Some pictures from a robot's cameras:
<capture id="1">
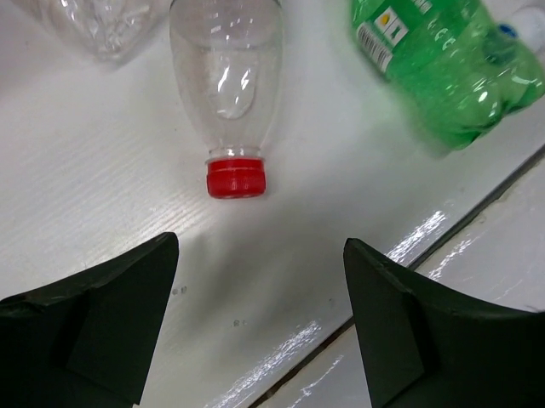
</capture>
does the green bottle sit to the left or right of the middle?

Right

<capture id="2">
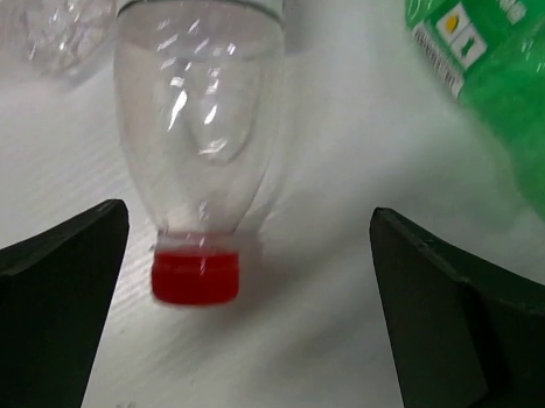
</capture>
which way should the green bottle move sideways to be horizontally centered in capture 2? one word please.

Left

